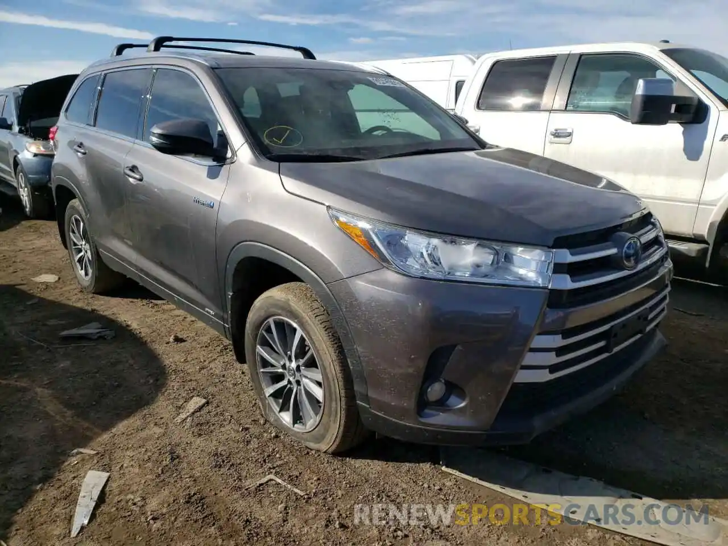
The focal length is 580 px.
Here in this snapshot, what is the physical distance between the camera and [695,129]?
4.62 m

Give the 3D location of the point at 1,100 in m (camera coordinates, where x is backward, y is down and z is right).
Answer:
(-9.08, -2.67, -5.63)

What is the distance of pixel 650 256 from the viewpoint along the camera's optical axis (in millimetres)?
2658

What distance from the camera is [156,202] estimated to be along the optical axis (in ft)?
11.2

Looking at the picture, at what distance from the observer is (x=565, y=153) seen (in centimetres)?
539

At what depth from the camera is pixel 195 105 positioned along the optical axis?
10.7 feet

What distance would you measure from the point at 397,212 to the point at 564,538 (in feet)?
4.64

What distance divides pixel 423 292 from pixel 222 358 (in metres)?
2.11

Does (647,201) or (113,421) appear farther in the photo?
(647,201)

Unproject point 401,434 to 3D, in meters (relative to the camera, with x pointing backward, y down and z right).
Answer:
(-2.29, 0.64, 0.15)

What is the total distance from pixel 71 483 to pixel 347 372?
1333 mm

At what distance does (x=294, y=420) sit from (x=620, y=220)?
68.4 inches

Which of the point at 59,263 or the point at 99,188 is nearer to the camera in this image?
the point at 99,188

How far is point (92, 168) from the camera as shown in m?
4.25

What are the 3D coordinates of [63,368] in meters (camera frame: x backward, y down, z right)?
(-3.65, 0.60, -1.88)

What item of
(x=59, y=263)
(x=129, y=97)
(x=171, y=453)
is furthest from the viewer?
(x=59, y=263)

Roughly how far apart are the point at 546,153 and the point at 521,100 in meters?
0.68

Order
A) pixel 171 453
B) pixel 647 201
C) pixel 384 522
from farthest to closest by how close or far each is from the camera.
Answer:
pixel 647 201 > pixel 171 453 > pixel 384 522

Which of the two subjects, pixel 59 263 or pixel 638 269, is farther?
pixel 59 263

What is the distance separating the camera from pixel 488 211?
2291mm

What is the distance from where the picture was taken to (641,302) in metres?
2.58

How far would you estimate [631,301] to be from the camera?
248 centimetres

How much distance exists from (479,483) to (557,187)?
1.37 m
